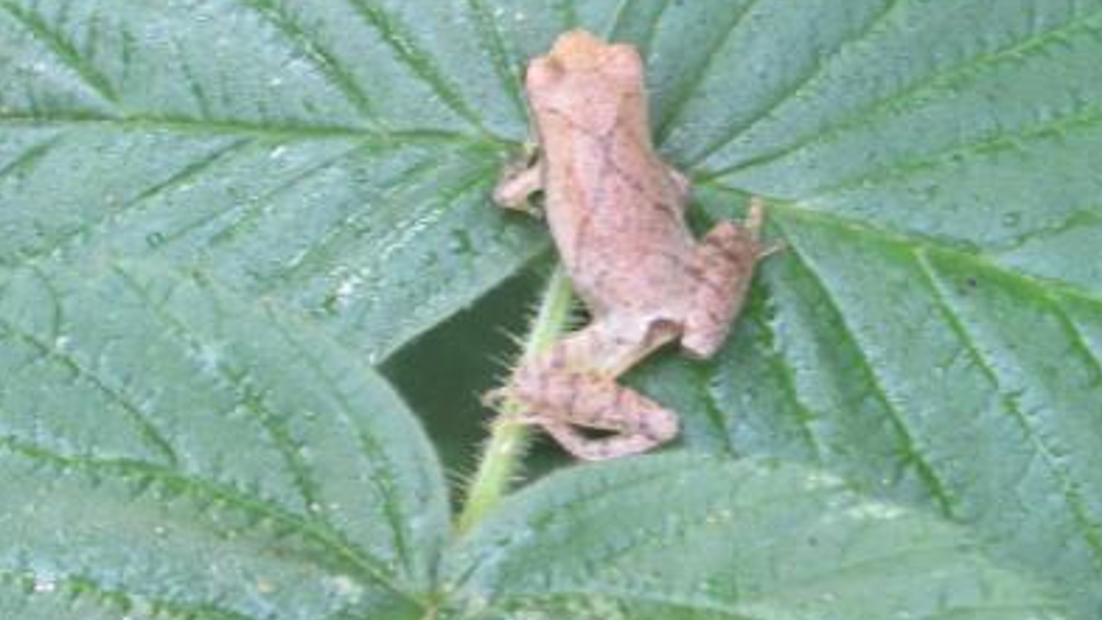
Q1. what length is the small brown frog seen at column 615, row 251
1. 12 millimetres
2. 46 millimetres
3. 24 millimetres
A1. 3

